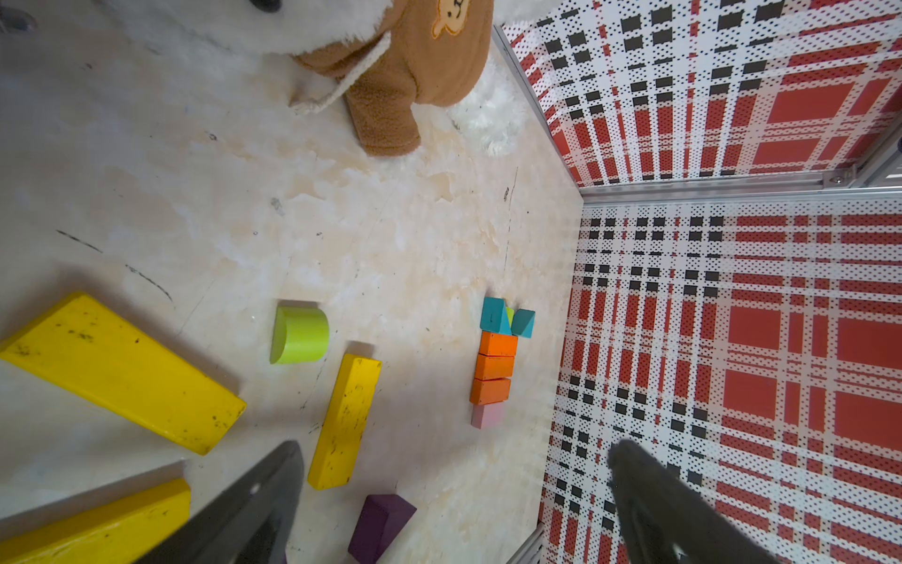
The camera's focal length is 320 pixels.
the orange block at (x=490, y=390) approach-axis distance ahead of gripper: 10 inches
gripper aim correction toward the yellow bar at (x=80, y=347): Left by 6 inches, up by 0 inches
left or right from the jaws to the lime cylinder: Left
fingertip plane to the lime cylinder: 4 inches
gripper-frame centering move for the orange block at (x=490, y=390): Right by 2 inches, down by 9 inches
